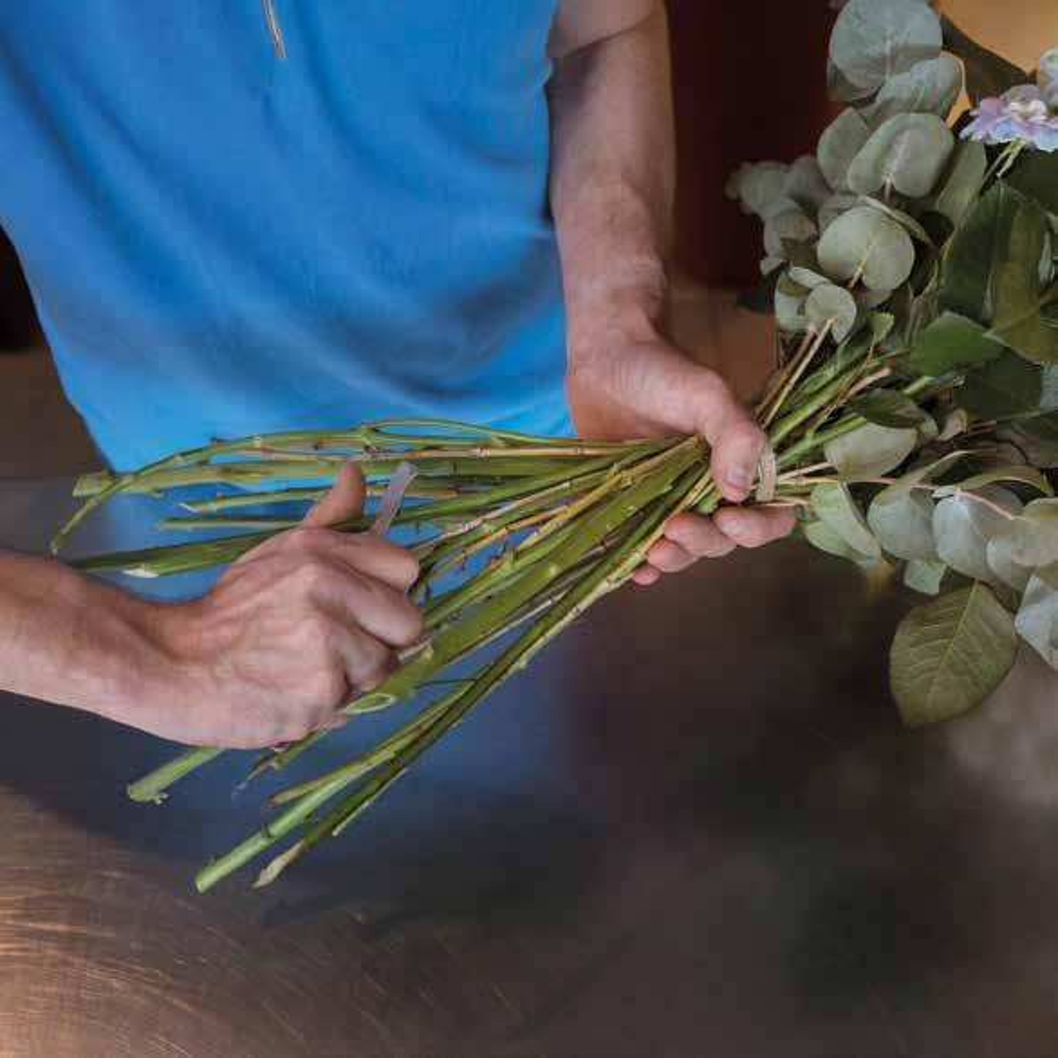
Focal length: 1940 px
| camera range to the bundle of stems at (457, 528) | 0.835m |
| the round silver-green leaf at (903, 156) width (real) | 0.048m |
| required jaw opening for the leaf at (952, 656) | 0.048m |
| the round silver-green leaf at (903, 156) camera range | 0.823m |
